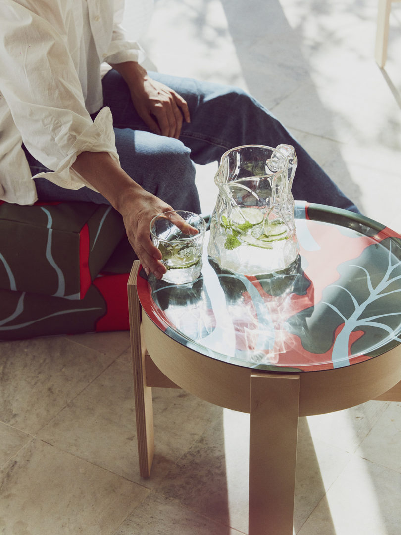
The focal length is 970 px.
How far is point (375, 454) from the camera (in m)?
1.585
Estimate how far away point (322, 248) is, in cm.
145.1
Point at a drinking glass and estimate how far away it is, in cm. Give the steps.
Position in the image: (179, 244)
Edges: (174, 210), (185, 283)
Size in the image = √((185 - 174)² + (283 - 210)²) = 74 px
Real size ≈ 10.5 cm
Depth = focal length × real size / size in the image = 970 × 10.5 / 74 = 137.6 cm
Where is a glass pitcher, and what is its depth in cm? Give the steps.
Position in the image: (254, 211)
Edges: (249, 275), (260, 145)
Size in the image = √((260 - 249)² + (275 - 145)²) = 130 px
Real size ≈ 18.8 cm
Depth = focal length × real size / size in the image = 970 × 18.8 / 130 = 140.3 cm
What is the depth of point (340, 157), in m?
2.372
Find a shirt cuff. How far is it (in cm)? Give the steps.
Position in the image: (83, 143)
Edges: (58, 185), (112, 118)
Size in the image = √((112 - 58)² + (185 - 118)²) = 86 px
Real size ≈ 13.2 cm
Depth = focal length × real size / size in the image = 970 × 13.2 / 86 = 148.9 cm
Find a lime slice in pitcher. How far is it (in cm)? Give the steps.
Position in the image: (246, 218)
Edges: (231, 220), (264, 215)
Size in the image = √((264 - 231)² + (220 - 215)²) = 33 px
Real size ≈ 4.9 cm
Depth = focal length × real size / size in the image = 970 × 4.9 / 33 = 144.0 cm
